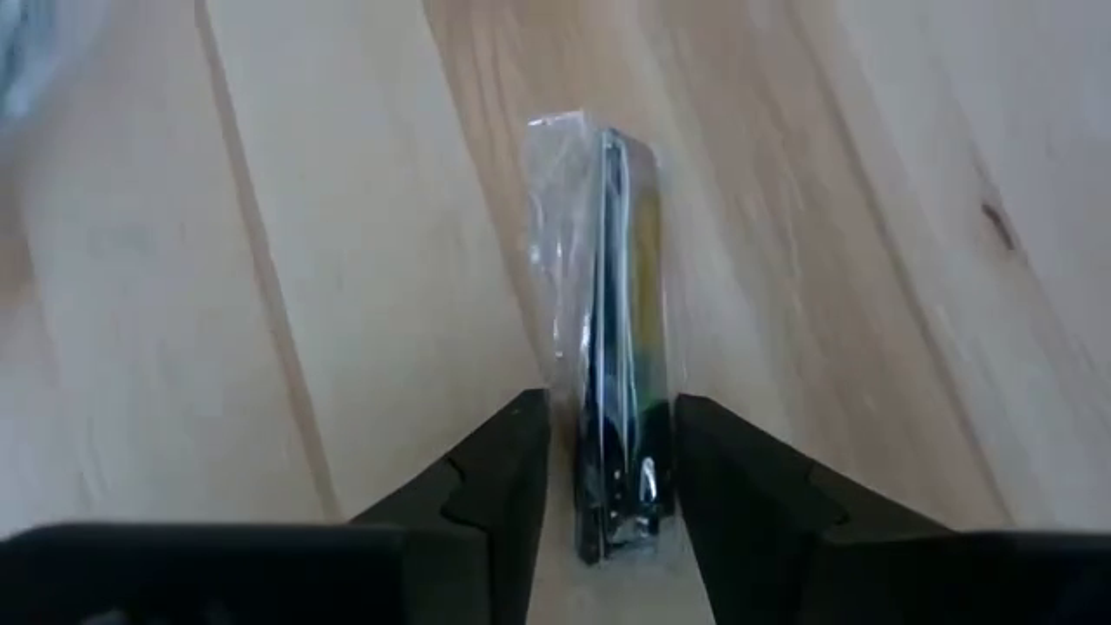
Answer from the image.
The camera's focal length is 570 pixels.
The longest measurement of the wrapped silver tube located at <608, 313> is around 3 inches.
